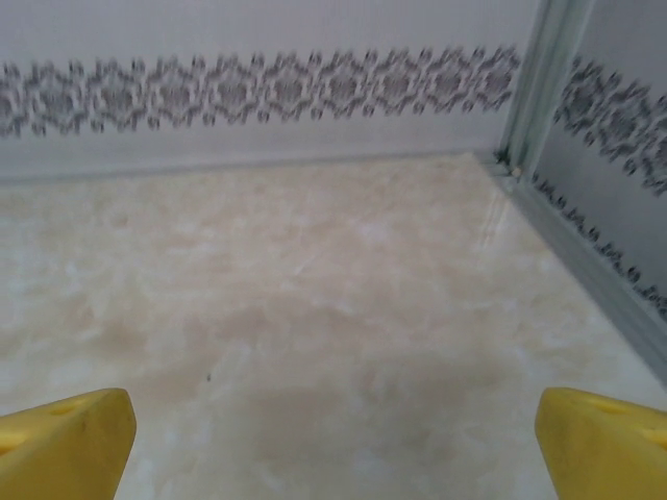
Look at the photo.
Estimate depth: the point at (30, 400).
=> It's 24.0 centimeters away.
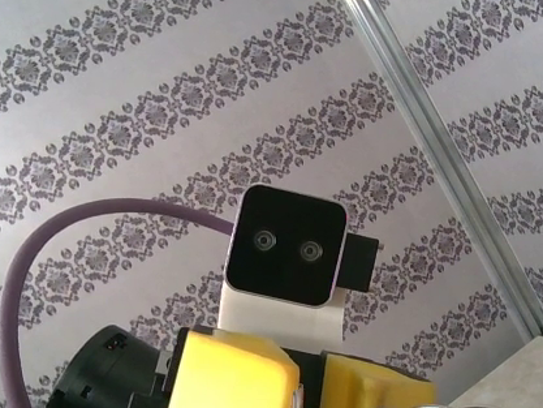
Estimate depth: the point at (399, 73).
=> It's 82.3 centimeters away.
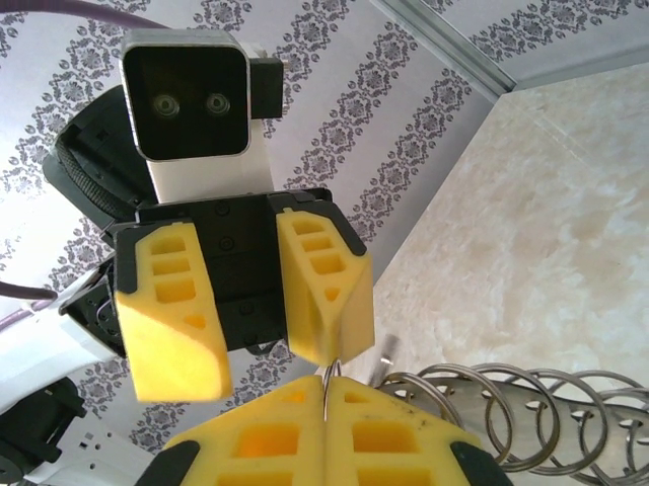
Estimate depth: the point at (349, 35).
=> It's 69.1 centimeters away.
